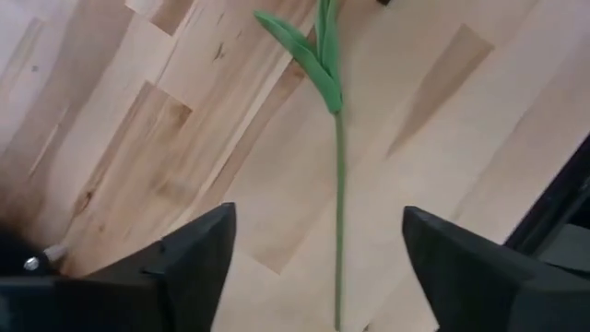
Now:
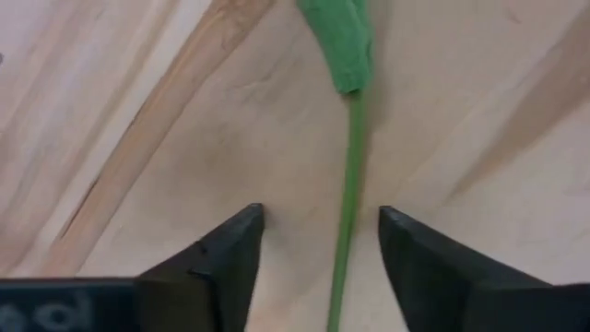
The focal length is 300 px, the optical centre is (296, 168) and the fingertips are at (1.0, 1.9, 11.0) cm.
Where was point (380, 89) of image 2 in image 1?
[347, 110]
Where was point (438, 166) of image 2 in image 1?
[378, 140]
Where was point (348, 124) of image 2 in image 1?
[336, 125]
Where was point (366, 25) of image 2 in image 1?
[339, 86]
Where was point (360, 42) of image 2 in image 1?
[337, 93]
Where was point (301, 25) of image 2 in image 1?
[313, 87]
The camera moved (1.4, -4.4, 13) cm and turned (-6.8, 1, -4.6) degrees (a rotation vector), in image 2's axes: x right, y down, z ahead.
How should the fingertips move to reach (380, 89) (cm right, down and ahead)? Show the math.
Same point in image 1: (347, 110)
Lens distortion: small
With the camera's turn undone = (347, 110) rotated by (6.8, -1, 4.6) degrees = (349, 77)
Shift in x = 349 − 380 = -31 px
Pixels from centre = 349 − 296 = 53 px
Depth = (focal length × move right − pixels from centre × move ahead) ÷ shift = (300 × 1.4 − 53 × 13) ÷ (-31) = (420 − 689) ÷ (-31) = -269 ÷ (-31) = 8.7 cm
Right of the camera = (x − centre x) × depth ÷ focal length = (380 − 296) × 8.7 ÷ 300 = 2.4 cm
Down from the camera = (y − centre y) × depth ÷ focal length = (89 − 168) × 8.7 ÷ 300 = -2.3 cm
From the fingertips = (right, down, depth) − fingertips = (2.4, -2.3, 8.7) − (1.0, 1.9, 11.0) = (1.4, -4.2, -2.3) cm
Between the fingers? no
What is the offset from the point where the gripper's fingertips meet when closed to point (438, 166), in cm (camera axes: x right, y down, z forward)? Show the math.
Same point in image 1: (378, 140)
Lens distortion: small
With the camera's turn undone = (378, 140) rotated by (6.8, -1, 4.6) degrees = (377, 110)
Shift in x = 377 − 438 = -61 px
Pixels from centre = 377 − 296 = 81 px
Depth = (focal length × move right − pixels from centre × move ahead) ÷ shift = (300 × 1.4 − 81 × 13) ÷ (-61) = (420 − 1053) ÷ (-61) = -633 ÷ (-61) = 10.4 cm
Right of the camera = (x − centre x) × depth ÷ focal length = (438 − 296) × 10.4 ÷ 300 = 4.9 cm
Down from the camera = (y − centre y) × depth ÷ focal length = (166 − 168) × 10.4 ÷ 300 = -0.1 cm
From the fingertips = (right, down, depth) − fingertips = (4.9, -0.1, 10.4) − (1.0, 1.9, 11.0) = (3.9, -2.0, -0.6) cm
Between the fingers? no
